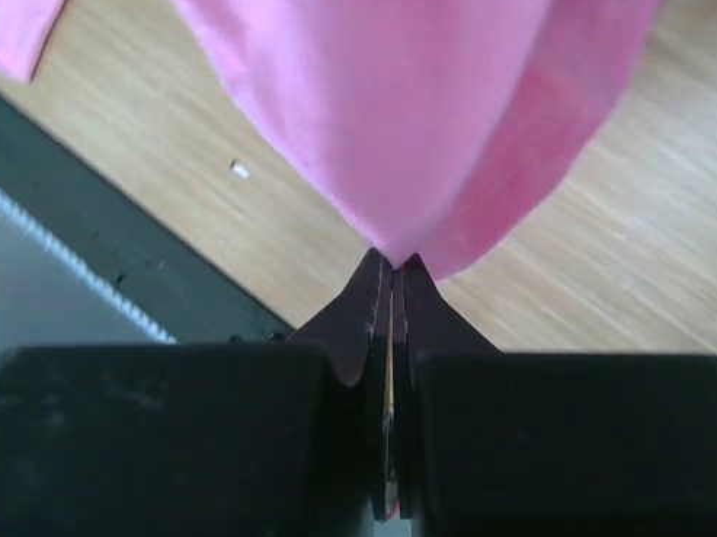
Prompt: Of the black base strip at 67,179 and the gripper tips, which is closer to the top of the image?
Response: The black base strip at 67,179.

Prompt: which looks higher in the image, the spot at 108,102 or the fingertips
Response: The spot at 108,102.

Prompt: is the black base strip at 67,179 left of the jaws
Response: Yes.

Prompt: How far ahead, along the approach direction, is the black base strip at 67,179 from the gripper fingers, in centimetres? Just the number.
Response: 22.4

